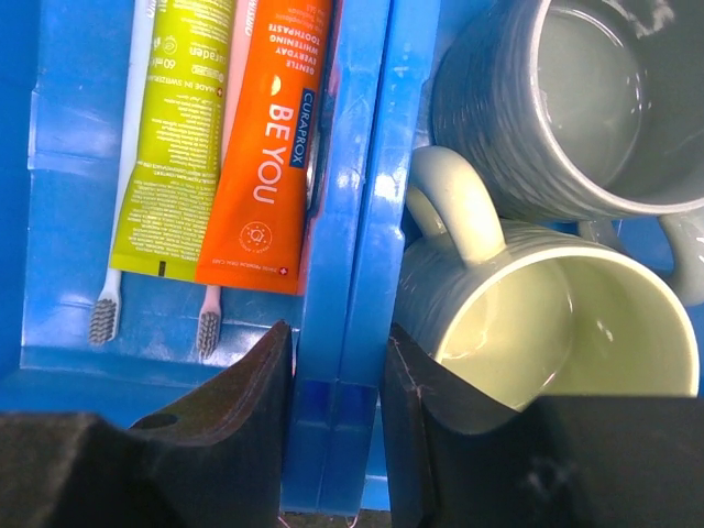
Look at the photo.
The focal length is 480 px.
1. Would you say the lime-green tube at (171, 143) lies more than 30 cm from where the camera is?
nope
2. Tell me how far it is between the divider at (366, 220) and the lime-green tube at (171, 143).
approx. 12.1 cm
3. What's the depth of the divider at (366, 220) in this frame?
approx. 11.7 cm
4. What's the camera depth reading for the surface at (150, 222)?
approx. 20.4 cm
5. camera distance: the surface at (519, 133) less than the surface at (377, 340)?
nope
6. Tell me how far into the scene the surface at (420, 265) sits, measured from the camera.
approx. 19.3 cm
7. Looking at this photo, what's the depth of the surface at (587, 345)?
approx. 21.6 cm
